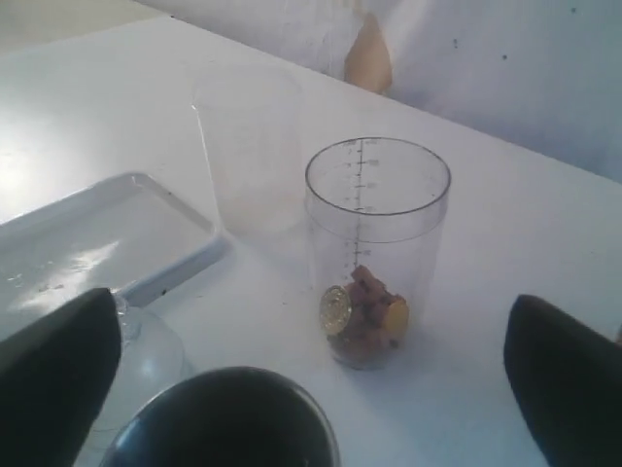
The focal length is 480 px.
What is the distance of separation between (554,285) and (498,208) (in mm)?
116

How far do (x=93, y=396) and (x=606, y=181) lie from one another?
595 mm

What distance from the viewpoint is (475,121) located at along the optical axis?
0.66 meters

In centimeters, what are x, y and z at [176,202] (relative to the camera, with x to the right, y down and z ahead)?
(-14.4, -1.0, 51.8)

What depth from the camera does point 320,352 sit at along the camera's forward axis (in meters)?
0.37

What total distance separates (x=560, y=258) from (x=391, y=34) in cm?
41.8

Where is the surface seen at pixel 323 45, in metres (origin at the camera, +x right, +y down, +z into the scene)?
(0.023, -0.286, 0.824)

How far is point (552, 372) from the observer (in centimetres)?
8.9

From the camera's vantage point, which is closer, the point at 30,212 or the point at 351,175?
the point at 351,175

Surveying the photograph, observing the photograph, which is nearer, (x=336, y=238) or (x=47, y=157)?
(x=336, y=238)

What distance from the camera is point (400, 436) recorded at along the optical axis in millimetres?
312

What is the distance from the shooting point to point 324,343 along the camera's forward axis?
0.37m

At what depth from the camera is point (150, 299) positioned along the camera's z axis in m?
0.41

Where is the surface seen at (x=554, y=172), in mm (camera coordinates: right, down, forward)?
(287, -47, 566)

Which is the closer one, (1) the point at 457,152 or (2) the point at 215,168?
(2) the point at 215,168

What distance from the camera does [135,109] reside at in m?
0.72

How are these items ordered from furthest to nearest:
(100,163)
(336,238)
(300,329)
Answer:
(100,163) > (300,329) > (336,238)

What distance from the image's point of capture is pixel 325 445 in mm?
191

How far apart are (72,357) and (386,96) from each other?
0.73 meters

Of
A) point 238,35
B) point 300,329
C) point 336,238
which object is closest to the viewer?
point 336,238

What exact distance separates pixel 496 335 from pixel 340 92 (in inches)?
19.61

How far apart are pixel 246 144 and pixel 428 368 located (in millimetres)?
232

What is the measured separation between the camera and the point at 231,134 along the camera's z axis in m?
0.41
